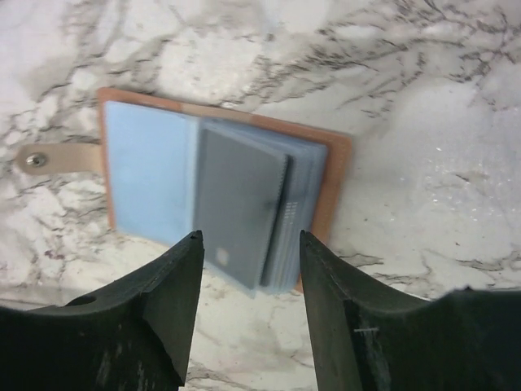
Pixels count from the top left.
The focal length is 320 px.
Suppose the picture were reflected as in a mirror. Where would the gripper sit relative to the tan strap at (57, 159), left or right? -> Left
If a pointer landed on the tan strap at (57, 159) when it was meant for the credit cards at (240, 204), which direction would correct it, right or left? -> Right
